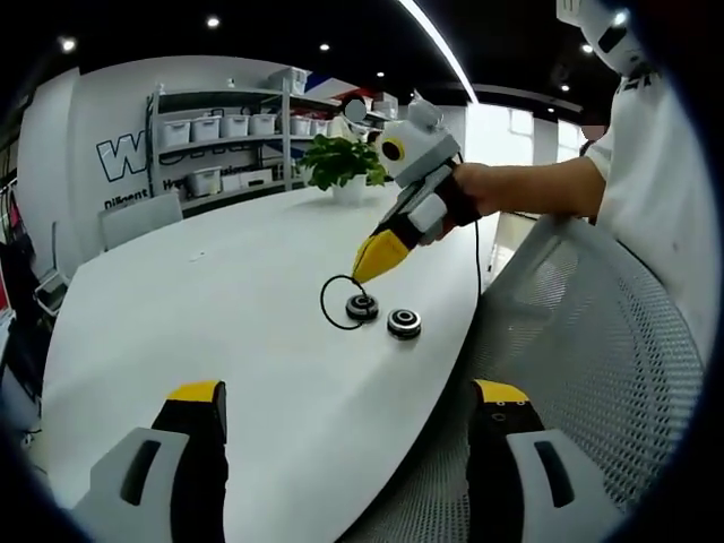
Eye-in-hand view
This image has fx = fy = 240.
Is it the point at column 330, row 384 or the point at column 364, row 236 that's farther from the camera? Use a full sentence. Of the point at column 330, row 384 and the point at column 364, row 236, the one with the larger depth is the point at column 364, row 236.
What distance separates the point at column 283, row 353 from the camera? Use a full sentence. From the viewpoint of this photo, the point at column 283, row 353 is 25.8 cm away.
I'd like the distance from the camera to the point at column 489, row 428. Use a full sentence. From the viewpoint of this photo, the point at column 489, row 428 is 6.2 cm away.
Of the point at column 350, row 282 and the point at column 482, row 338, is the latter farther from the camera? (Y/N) N.
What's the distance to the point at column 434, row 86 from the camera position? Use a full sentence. The point at column 434, row 86 lies at roughly 372.0 cm from the camera.
